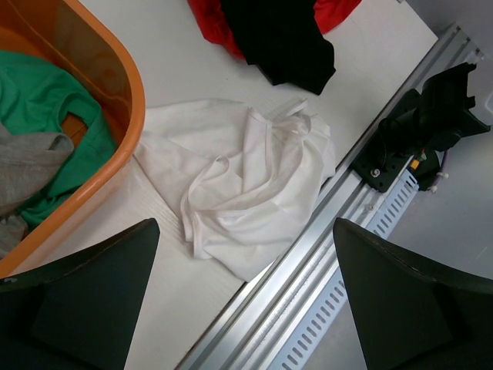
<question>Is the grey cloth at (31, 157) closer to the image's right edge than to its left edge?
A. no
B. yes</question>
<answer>A.</answer>
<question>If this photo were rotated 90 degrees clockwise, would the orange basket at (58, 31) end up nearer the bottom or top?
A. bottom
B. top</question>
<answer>B.</answer>
